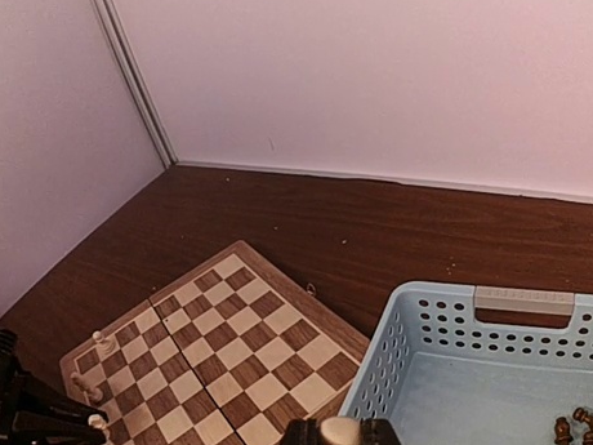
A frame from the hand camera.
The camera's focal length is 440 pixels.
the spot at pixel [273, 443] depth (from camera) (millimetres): 323
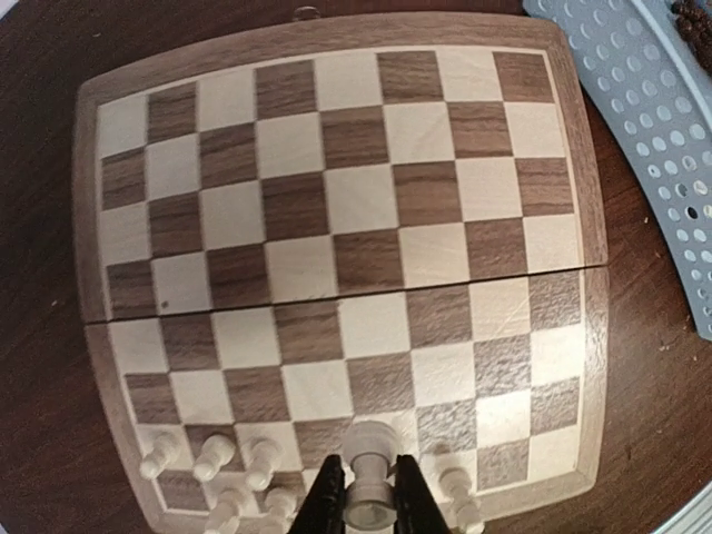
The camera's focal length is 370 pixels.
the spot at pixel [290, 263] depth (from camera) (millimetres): 168
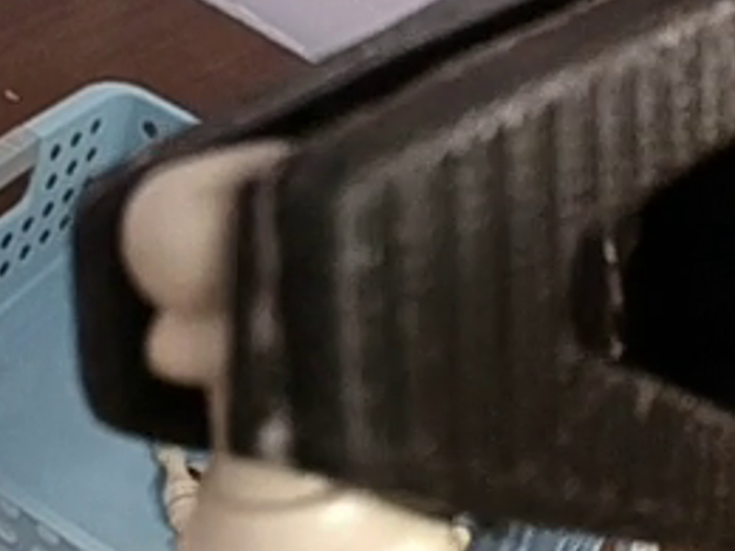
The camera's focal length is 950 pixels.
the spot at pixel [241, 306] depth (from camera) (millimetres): 44
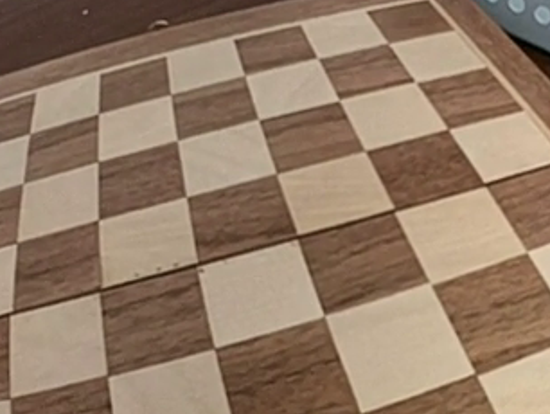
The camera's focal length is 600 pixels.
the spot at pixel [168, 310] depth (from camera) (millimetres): 169
